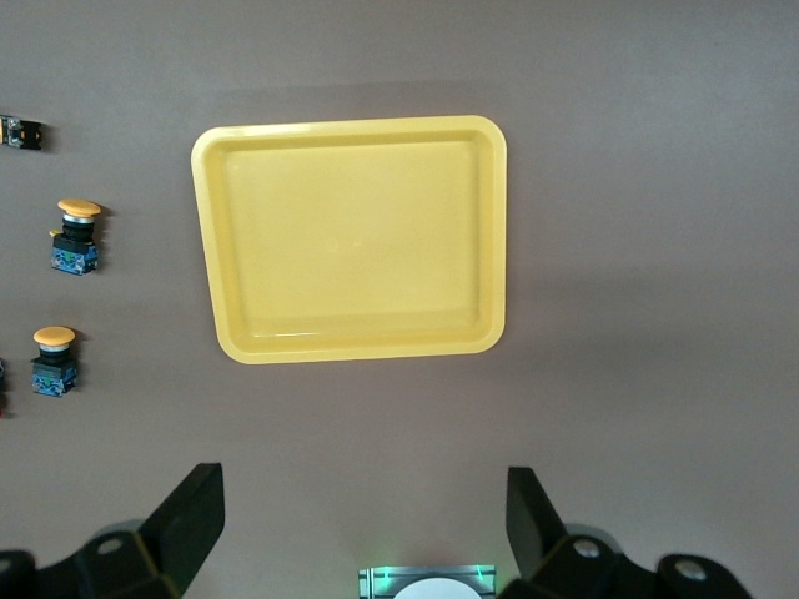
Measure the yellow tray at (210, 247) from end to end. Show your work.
Real size ≈ 33.4 cm
Endpoints: (204, 247), (506, 232)
Size in pixels = sqrt((506 - 204)^2 + (247 - 232)^2) = 302 px
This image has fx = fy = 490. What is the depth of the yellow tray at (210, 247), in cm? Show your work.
Depth = focal length * real size / size in pixels = 490 * 33.4 / 302 = 54.2 cm
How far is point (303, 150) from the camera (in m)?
0.53
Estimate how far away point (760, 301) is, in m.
0.58
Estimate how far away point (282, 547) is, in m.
0.67
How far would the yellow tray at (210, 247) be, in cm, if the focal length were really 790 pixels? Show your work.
Depth = focal length * real size / size in pixels = 790 * 33.4 / 302 = 87.4 cm
